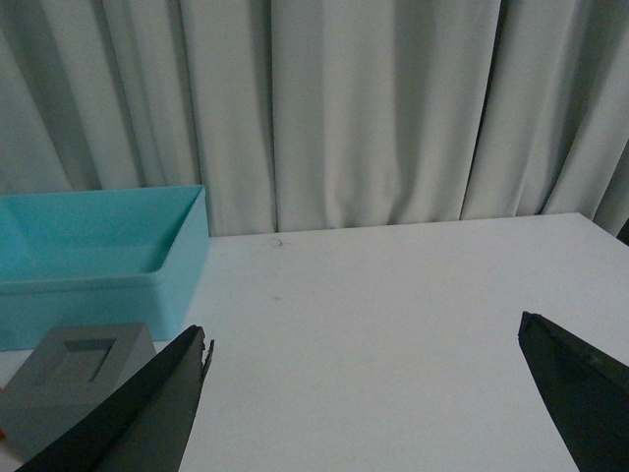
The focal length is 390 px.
**Pixel (466, 244) or the rectangular-recess cube at (74, 378): which one is nearer the camera?**
The rectangular-recess cube at (74, 378).

**Is pixel (210, 177) in excess of 800mm from the lens?**
No.

**What depth would a depth sensor at the camera report for pixel (584, 215)? Roughly is fine.**
717mm.

**What's the spatial distance between pixel (315, 51) and the rectangular-recess cube at (74, 378)? Roughly is fine.**
455mm.

**What depth does the camera see pixel (156, 412) at? Roughly is fine.**
75mm.

**Quick one: depth of pixel (557, 186)? Roughly is fine.**
680mm.

